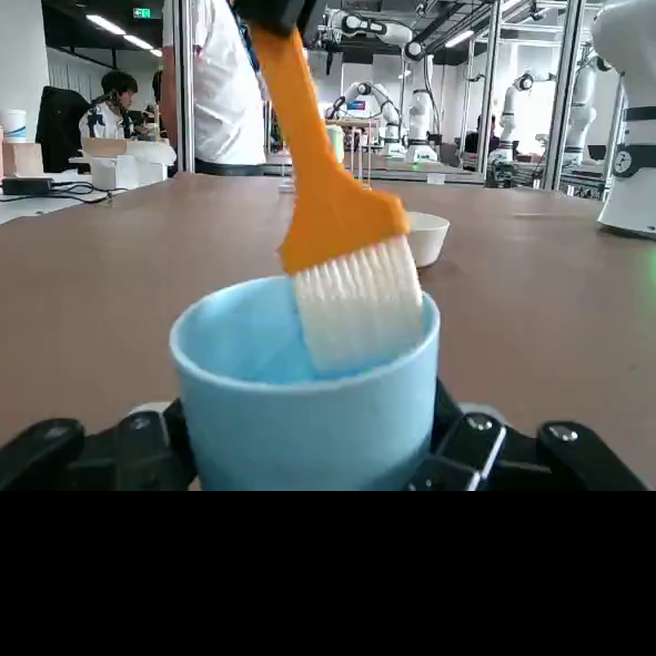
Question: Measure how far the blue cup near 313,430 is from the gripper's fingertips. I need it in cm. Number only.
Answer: 7.2

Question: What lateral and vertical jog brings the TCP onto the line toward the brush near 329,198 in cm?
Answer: 0.4 to the right / 6.4 up

